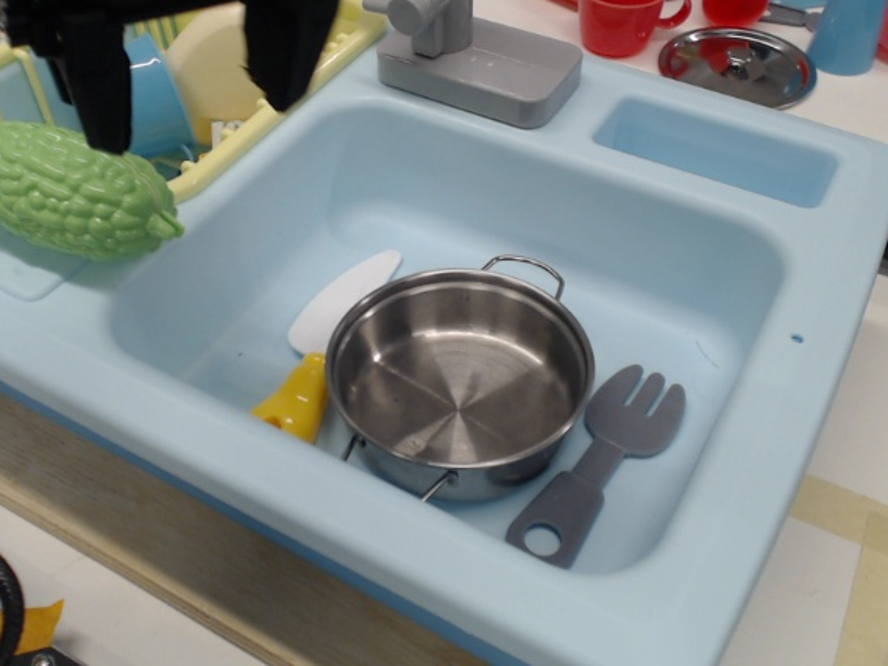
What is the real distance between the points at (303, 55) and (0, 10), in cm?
8.3
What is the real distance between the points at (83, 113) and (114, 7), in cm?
2.9
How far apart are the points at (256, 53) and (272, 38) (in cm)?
1.5
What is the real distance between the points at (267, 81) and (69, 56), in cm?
7.5
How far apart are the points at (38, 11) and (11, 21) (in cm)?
0.7
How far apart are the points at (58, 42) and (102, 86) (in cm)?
1.5
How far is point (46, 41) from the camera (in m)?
0.236
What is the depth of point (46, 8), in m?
0.230
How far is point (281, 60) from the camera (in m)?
0.285
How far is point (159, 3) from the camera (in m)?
0.247
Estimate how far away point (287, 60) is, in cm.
28.1
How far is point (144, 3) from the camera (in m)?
0.245
